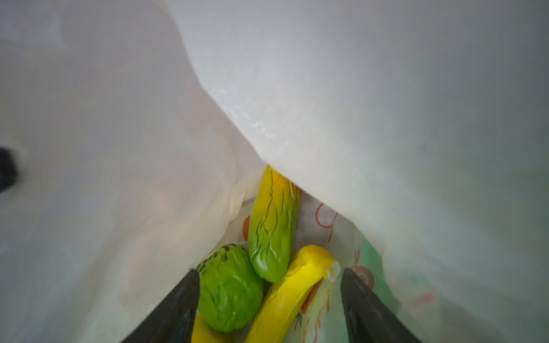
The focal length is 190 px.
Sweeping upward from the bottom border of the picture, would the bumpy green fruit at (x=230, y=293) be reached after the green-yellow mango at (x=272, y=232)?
No.
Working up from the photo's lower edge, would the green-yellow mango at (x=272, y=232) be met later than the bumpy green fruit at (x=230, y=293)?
Yes.
